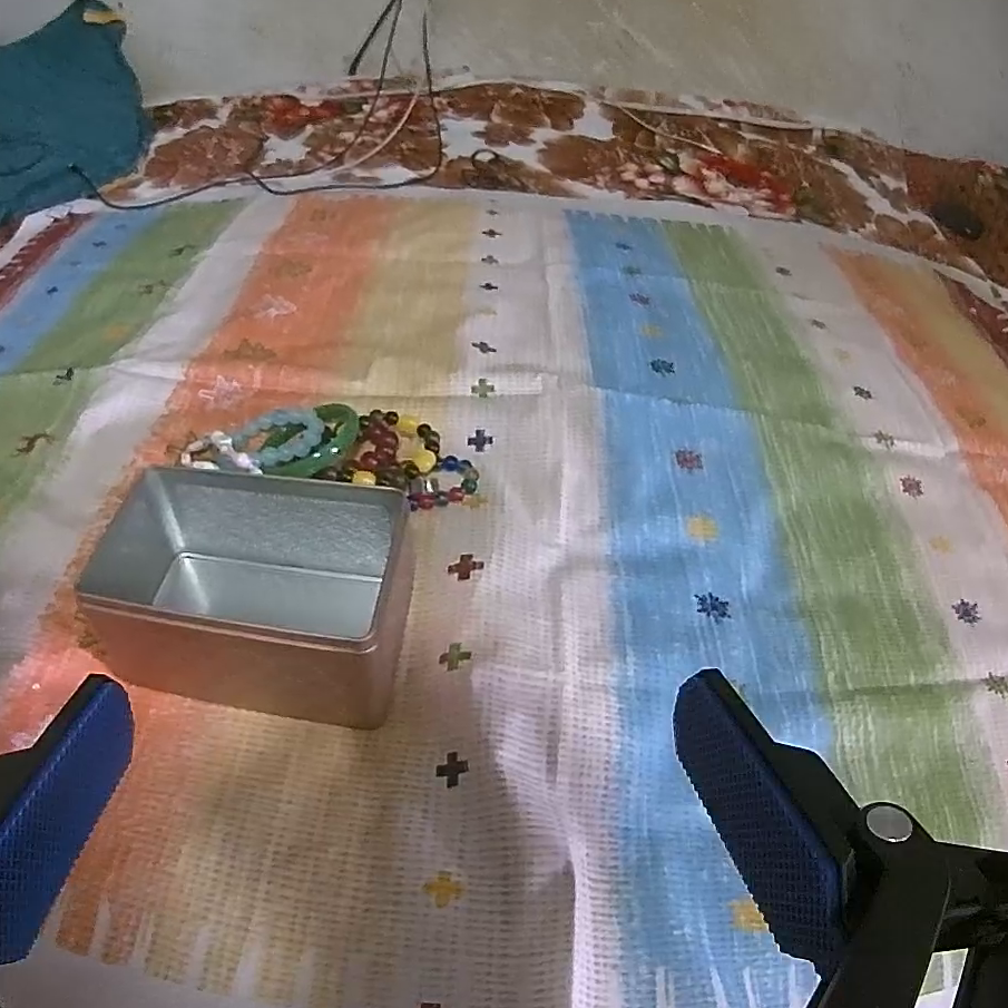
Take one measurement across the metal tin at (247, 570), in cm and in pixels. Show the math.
Actual span ~ 11.4 cm
Endpoints: (225, 704), (263, 476)
Apparent span = sqrt((263 - 225)**2 + (704 - 476)**2) = 231 px
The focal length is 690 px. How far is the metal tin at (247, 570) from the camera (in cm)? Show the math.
Distance = focal length * actual span / apparent span = 690 * 11.4 / 231 = 34.1 cm
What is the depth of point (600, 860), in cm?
24.9
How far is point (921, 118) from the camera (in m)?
0.814
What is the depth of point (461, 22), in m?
0.920
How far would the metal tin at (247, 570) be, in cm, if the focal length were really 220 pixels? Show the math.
Distance = focal length * actual span / apparent span = 220 * 11.4 / 231 = 10.9 cm
